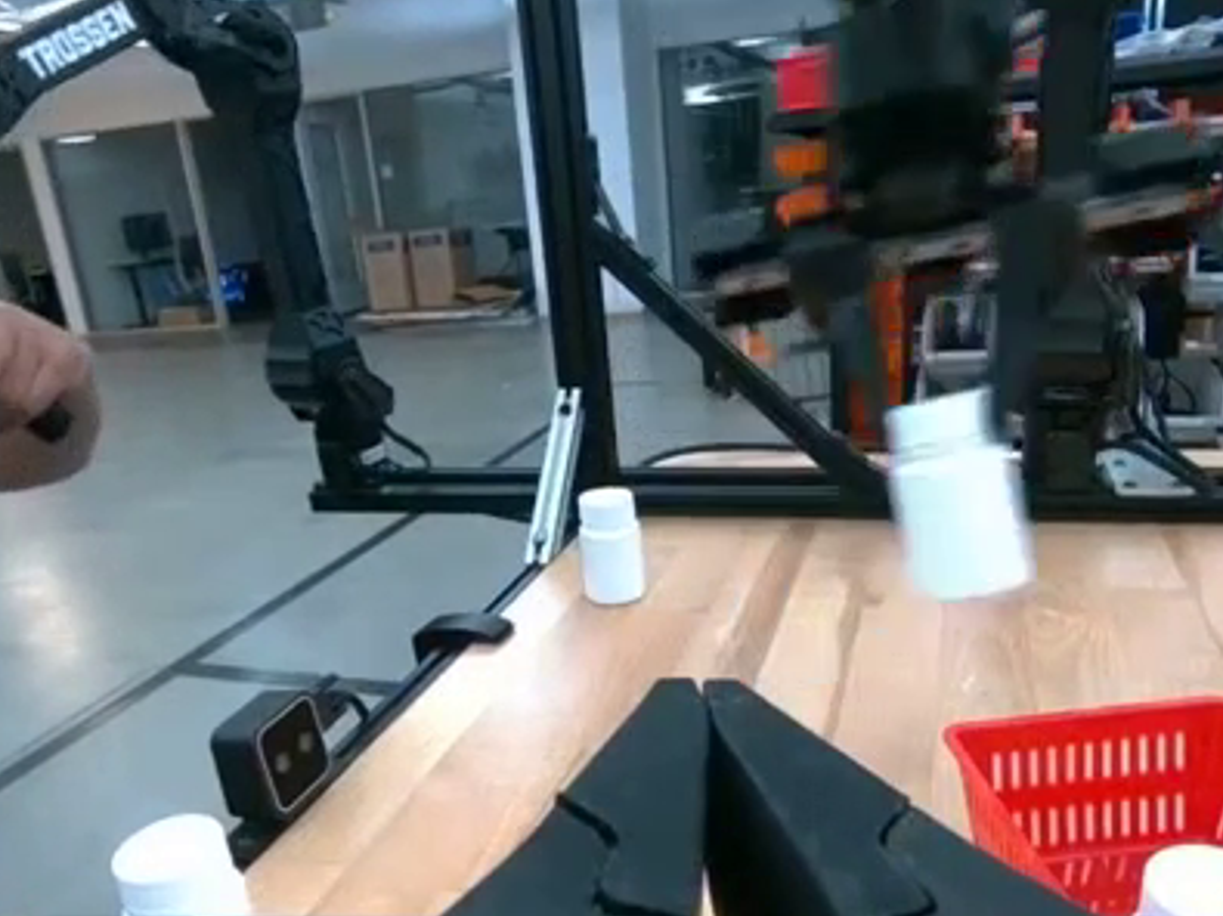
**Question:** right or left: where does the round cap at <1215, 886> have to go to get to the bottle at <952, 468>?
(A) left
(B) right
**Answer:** A

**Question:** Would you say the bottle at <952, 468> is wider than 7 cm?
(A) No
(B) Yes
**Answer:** A

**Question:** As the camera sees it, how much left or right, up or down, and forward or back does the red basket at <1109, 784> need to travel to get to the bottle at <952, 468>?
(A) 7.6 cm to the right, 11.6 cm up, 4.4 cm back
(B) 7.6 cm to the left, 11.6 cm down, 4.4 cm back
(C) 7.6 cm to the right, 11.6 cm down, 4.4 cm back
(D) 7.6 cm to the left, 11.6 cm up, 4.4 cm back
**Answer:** D

